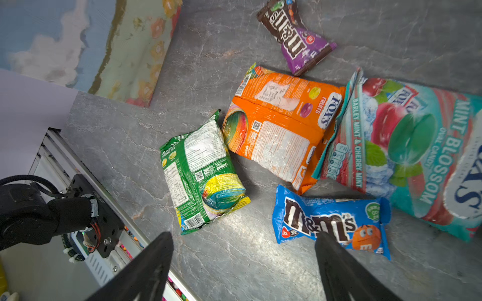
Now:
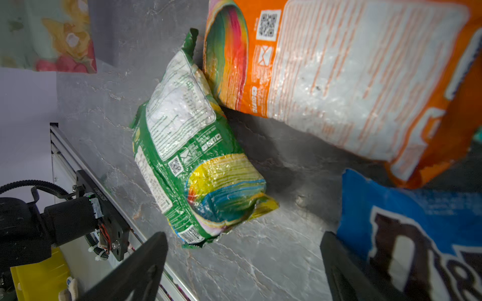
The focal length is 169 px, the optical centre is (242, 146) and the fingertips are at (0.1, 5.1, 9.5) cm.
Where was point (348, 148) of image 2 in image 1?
[280, 176]
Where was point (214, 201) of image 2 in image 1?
[217, 196]
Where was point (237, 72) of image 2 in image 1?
[241, 137]
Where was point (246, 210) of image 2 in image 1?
[234, 202]
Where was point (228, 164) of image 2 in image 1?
[229, 178]
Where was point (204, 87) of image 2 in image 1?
[222, 139]
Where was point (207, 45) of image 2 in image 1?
[227, 121]
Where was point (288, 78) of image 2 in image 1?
[261, 146]
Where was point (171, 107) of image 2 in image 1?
[204, 145]
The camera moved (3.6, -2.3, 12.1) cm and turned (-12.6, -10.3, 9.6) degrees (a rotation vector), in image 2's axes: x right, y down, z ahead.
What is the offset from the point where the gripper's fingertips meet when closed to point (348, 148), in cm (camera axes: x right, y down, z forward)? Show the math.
In image 1: (280, 176)
Lens distortion: small
Corrected for the turn = (280, 176) rotated by (12.6, 10.3, -9.6) degrees = (315, 130)
Disparity in x = 315 - 348 = -33 px
Pixels from centre = 315 - 242 = 73 px
Depth = (focal length * move right - pixels from centre * move ahead) / disparity = (169 * 3.6 - 73 * 12.1) / (-33) = (608.4 - 883.3) / (-33) = -274.9 / (-33) = 8.3 cm
Right of the camera = (x - centre x) * depth / focal length = (348 - 242) * 8.3 / 169 = 5.2 cm
Down from the camera = (y - centre y) * depth / focal length = (148 - 146) * 8.3 / 169 = 0.1 cm
Offset = (right, down, depth) - fingertips = (5.2, 0.1, 8.3) - (0.1, 5.1, 9.5) = (5.1, -5.0, -1.2) cm
Is that point where the fingertips would close? no
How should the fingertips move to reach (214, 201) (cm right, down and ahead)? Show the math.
In image 1: (217, 196)
Lens distortion: small
Corrected for the turn = (217, 196) rotated by (12.6, 10.3, -9.6) degrees = (253, 158)
Disparity in y = 158 - 201 = -43 px
Pixels from centre = 158 - 146 = 12 px
Depth = (focal length * move down - pixels from centre * move ahead) / disparity = (169 * (-2.3) - 12 * 12.1) / (-43) = (-388.7 - 145.2) / (-43) = -533.9 / (-43) = 12.4 cm
Right of the camera: about -2.0 cm
Down from the camera: about 3.8 cm
Offset = (right, down, depth) - fingertips = (-2.0, 3.8, 12.4) - (0.1, 5.1, 9.5) = (-2.1, -1.3, 2.9) cm
Is that point where the fingertips would close? no
